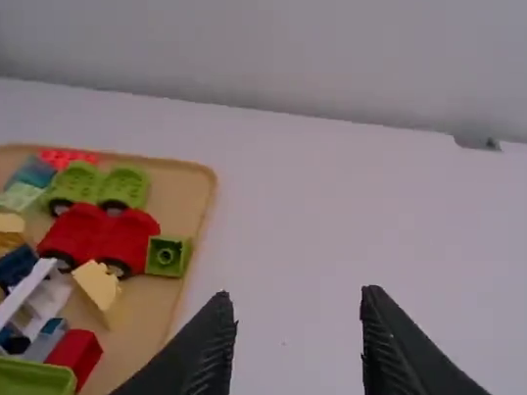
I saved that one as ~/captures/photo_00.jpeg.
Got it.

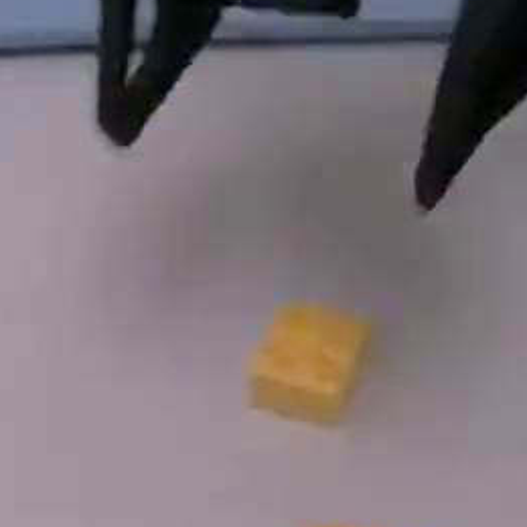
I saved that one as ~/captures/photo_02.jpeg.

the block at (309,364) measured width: 0.036 meters
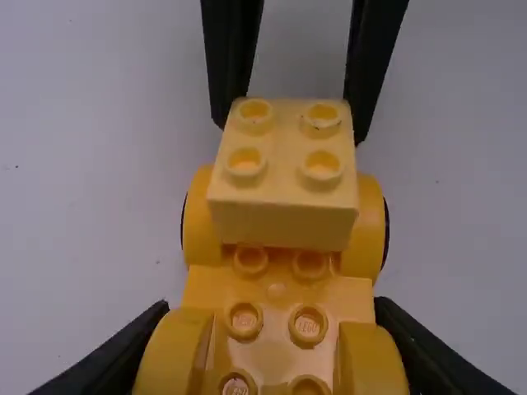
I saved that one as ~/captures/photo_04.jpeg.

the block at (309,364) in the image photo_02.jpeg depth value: 0.271 meters
